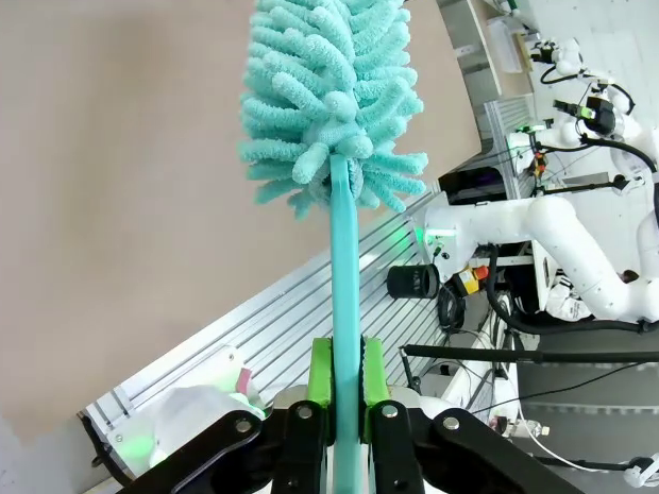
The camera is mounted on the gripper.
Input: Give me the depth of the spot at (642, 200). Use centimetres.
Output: About 284.9 centimetres.
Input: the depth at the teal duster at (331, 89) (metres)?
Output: Close to 0.134 metres.
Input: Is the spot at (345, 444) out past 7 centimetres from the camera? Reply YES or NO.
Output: YES.
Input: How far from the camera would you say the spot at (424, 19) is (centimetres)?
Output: Roughly 87.1 centimetres.
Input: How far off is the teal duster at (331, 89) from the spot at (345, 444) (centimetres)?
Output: Around 12.3 centimetres.
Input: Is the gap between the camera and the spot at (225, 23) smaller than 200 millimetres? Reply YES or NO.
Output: NO.
